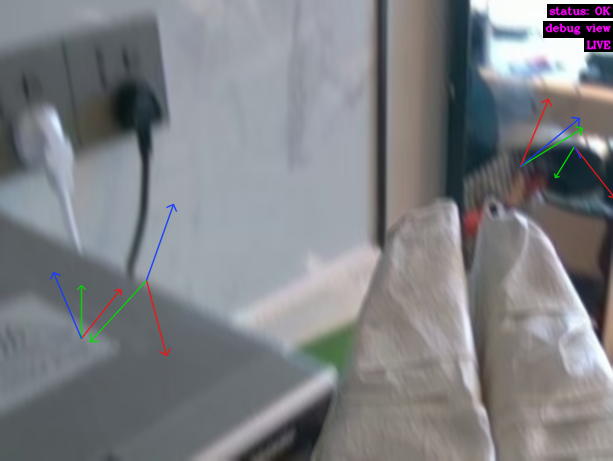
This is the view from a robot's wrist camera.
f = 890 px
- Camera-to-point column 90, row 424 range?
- around 12.9 inches
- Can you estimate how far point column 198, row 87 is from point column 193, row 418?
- around 16.4 inches
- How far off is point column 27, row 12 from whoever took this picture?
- around 23.5 inches
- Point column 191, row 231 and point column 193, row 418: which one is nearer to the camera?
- point column 193, row 418
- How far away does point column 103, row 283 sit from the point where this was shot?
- around 16.8 inches
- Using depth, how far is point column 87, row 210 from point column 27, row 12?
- around 5.5 inches
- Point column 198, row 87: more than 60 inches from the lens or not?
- no
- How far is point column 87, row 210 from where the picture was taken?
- around 25.8 inches
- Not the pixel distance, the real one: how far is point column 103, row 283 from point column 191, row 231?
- around 12.0 inches
